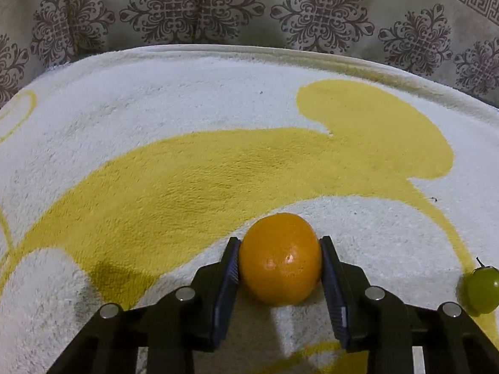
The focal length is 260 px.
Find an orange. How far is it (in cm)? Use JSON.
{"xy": [279, 258], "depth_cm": 9.9}
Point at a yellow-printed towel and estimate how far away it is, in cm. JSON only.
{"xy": [116, 175], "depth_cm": 13.0}
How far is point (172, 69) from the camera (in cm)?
21.6
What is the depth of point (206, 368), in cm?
8.7
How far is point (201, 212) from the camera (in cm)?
13.2
